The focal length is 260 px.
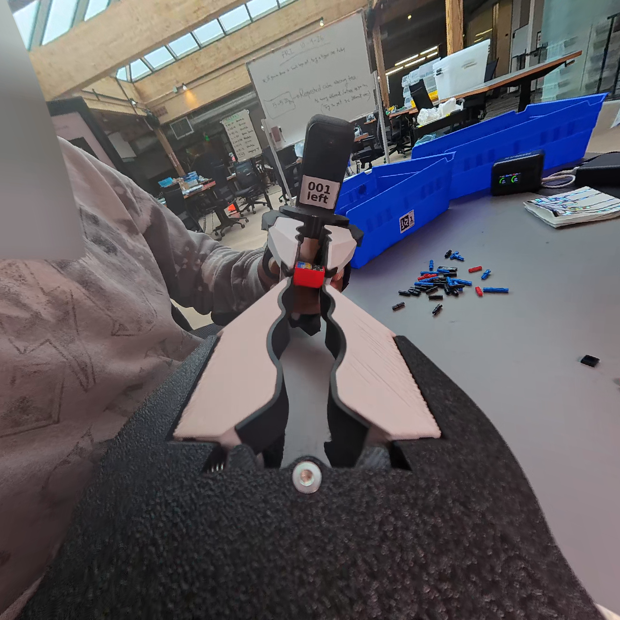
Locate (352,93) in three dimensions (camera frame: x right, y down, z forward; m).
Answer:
(0.336, -1.713, 2.057)

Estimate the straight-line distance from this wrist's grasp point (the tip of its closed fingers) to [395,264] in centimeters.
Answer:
30.8

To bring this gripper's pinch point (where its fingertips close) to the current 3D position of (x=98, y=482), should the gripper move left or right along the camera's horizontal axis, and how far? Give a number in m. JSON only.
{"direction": "left", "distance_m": 0.044}

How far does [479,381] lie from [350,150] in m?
0.235

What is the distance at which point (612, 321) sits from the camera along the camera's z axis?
0.222 metres

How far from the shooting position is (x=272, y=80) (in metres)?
2.009

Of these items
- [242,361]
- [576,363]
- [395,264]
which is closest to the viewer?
[242,361]

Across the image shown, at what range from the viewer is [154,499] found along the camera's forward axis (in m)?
0.051

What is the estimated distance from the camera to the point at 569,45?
3.863 m

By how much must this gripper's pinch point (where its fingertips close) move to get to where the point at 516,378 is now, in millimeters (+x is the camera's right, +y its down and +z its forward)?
(167, 70, 57)

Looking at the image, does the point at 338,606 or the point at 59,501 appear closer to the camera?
the point at 338,606

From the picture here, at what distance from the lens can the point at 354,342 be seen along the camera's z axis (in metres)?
0.092

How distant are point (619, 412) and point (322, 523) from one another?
237 millimetres

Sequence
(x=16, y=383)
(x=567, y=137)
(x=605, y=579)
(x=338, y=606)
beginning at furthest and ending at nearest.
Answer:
(x=567, y=137) > (x=16, y=383) > (x=605, y=579) > (x=338, y=606)

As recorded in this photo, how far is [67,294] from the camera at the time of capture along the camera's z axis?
0.202 m

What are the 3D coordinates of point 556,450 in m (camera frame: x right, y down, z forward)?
(0.156, 0.089, 0.164)

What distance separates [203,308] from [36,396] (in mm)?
271

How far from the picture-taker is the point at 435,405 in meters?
0.070

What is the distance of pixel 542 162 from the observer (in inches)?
17.79

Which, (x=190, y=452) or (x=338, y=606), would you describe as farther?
(x=190, y=452)

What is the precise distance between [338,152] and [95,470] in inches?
13.03

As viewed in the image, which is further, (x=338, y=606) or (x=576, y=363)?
(x=576, y=363)

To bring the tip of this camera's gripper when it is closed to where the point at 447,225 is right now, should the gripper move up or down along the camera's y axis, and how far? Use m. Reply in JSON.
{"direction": "up", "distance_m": 0.141}

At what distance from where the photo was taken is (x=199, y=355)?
0.086 m

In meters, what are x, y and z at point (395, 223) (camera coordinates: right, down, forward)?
(0.151, -0.153, 0.459)

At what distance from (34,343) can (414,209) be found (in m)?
0.523

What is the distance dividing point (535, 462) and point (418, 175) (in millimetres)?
434
